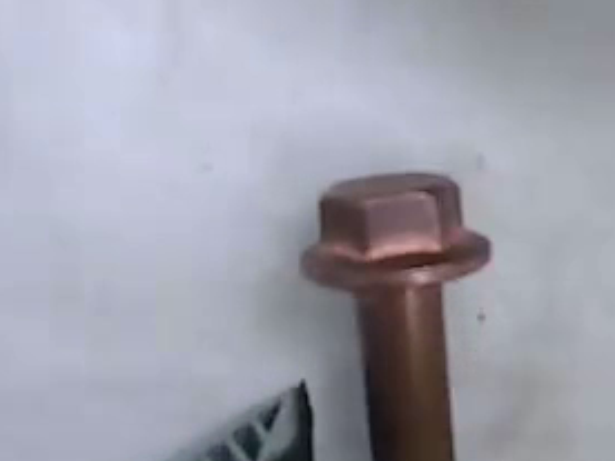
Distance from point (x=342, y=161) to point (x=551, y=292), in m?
0.035m
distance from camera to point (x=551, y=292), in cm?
13.9cm
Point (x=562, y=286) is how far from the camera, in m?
0.139m
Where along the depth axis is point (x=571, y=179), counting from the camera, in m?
0.138m
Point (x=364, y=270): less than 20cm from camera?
Yes
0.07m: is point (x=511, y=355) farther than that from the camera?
Yes
